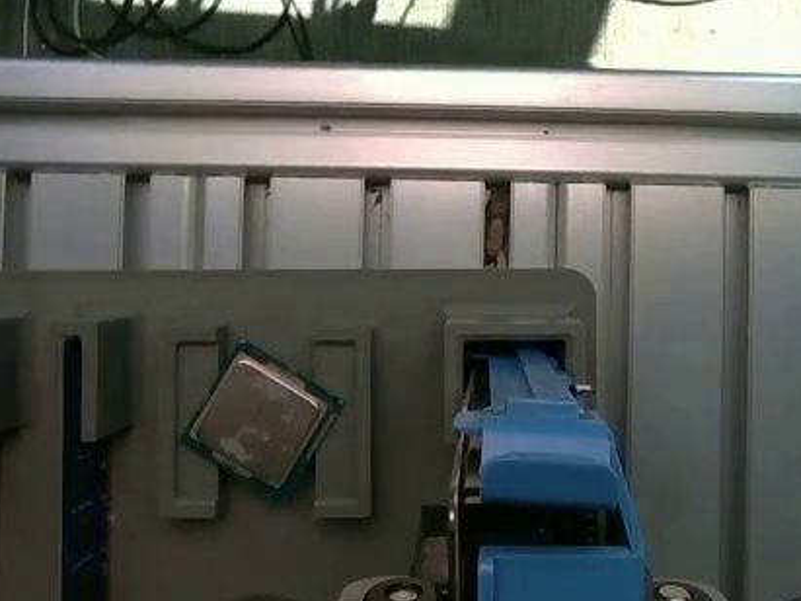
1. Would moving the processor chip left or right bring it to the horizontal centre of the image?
Right.
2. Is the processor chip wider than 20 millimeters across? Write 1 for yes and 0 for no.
1
